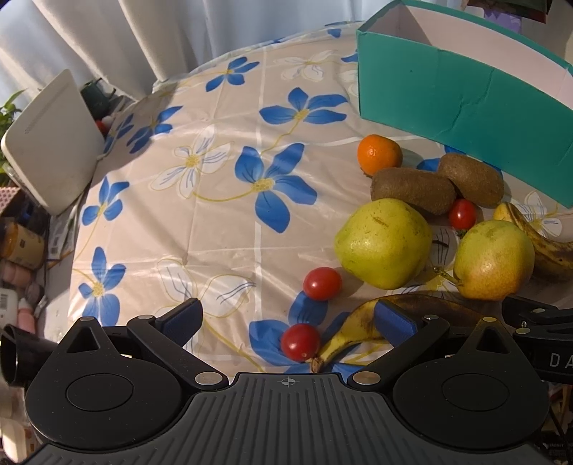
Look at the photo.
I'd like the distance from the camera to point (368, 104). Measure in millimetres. approx. 254 millimetres
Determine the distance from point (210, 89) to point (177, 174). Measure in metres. approx. 0.186 metres
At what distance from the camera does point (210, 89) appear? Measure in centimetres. approx. 37.8 centimetres
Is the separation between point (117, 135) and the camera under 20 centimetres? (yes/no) no
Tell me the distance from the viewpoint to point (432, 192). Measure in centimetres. approx. 17.9 centimetres
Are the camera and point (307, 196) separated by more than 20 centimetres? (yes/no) yes
